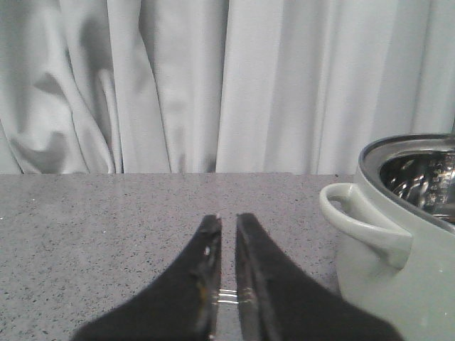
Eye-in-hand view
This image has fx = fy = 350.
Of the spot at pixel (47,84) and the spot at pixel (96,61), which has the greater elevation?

The spot at pixel (96,61) is higher.

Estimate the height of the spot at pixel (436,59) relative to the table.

It's 19.6 centimetres up.

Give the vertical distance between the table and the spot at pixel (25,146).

Its height is 5.1 centimetres.

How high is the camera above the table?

The camera is at 23.5 centimetres.

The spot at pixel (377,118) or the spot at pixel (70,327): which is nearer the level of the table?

It's the spot at pixel (70,327).

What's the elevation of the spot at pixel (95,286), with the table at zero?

Its height is 0.0 centimetres.

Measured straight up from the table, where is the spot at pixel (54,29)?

It's 22.0 centimetres up.

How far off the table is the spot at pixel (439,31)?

Its height is 23.8 centimetres.

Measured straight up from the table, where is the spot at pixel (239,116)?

It's 10.1 centimetres up.

